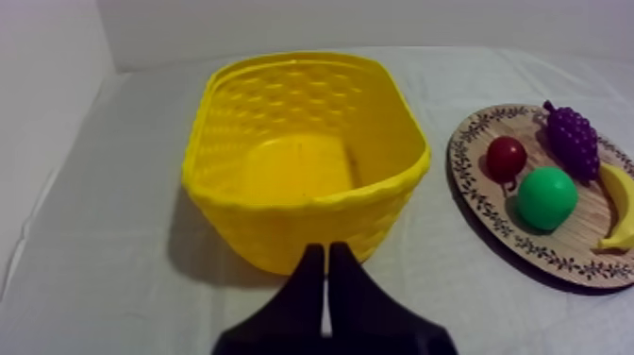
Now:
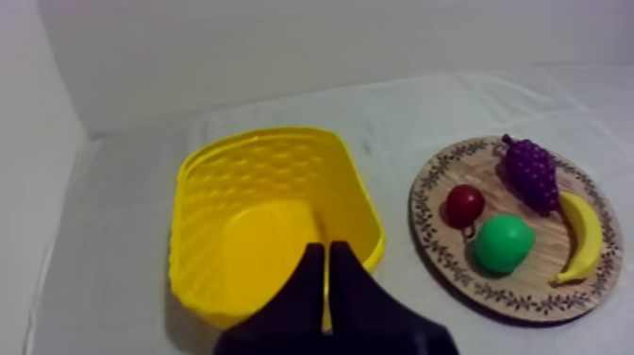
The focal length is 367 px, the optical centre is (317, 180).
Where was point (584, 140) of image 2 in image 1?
[622, 126]
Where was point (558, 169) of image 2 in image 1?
[599, 143]
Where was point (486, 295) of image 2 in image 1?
[527, 250]
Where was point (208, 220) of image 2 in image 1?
[232, 141]
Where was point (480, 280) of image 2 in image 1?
[521, 234]
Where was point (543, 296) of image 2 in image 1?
[586, 261]
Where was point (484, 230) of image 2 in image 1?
[527, 181]
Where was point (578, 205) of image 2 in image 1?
[621, 177]
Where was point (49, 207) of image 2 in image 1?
[64, 126]
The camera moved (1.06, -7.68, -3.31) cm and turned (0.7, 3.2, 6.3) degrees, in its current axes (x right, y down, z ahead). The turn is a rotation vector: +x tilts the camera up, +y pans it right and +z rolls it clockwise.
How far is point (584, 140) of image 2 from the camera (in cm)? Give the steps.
Match in image 1: (622, 126)
Lens distortion: too large to triangulate
Estimated depth ≈ 55.6 cm
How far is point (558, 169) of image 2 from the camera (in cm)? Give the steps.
Match in image 1: (599, 143)
Lens distortion: too large to triangulate
Estimated depth ≈ 49.2 cm
